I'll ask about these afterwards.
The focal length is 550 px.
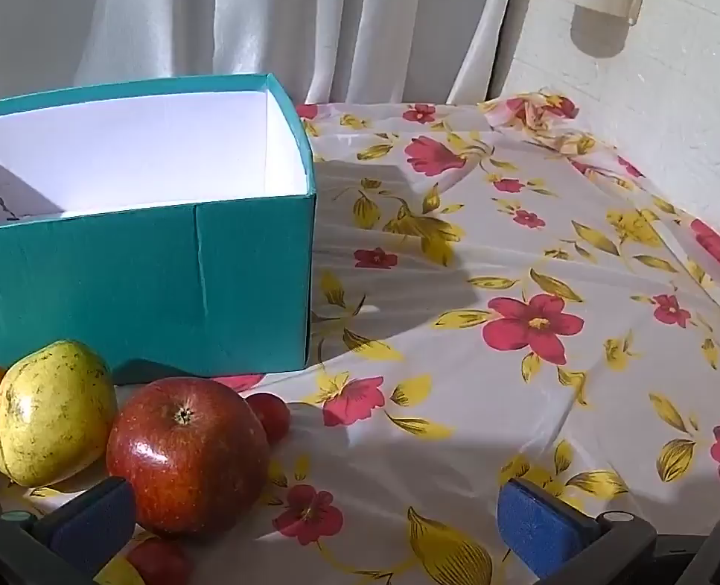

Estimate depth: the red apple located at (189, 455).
19.8 cm.
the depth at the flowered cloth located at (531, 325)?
36.8 cm.
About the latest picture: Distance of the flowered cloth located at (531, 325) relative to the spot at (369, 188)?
19.3 cm.
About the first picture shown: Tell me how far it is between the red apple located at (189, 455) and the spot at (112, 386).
6.8 cm.
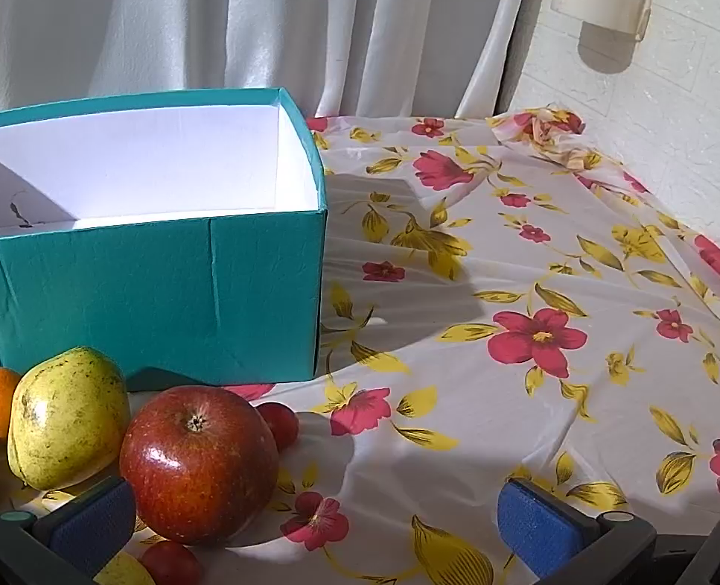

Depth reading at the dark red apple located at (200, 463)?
20.4 cm.
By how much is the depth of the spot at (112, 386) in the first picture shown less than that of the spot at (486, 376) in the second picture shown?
10.0 cm.
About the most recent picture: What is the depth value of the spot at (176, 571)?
19.8 cm.
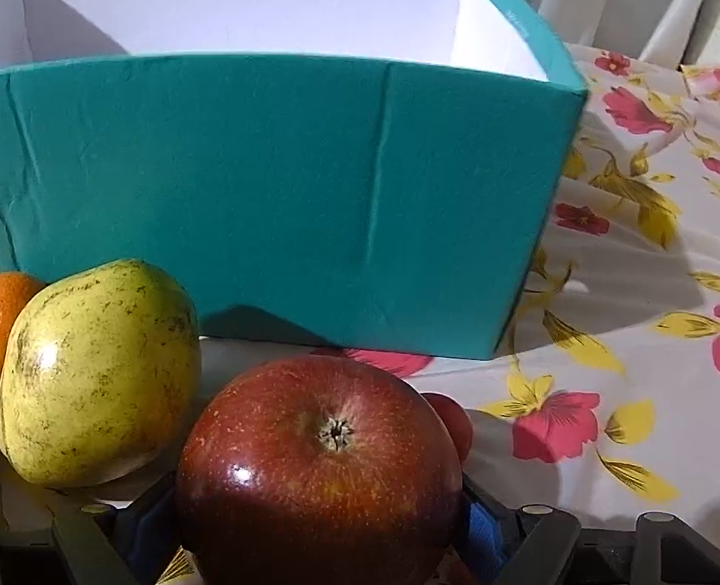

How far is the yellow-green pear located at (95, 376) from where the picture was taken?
12.6 cm.
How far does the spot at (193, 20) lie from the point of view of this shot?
30.5 cm.
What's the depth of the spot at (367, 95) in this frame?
13.6 cm.
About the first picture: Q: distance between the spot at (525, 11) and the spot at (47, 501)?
72.9 cm.
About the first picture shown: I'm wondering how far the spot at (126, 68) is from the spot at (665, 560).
59.2 cm.
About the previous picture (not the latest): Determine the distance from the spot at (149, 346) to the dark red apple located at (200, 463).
9.5 cm.
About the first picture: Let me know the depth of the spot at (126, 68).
50.9 cm.
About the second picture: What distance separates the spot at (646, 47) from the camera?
51.6 cm.
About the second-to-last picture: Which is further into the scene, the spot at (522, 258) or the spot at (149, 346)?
The spot at (522, 258).
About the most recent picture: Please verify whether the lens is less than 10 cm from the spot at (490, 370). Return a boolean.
False
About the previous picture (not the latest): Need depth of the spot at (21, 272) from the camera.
22.8 cm.
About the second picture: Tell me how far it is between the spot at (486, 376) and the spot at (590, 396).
7.2 cm.
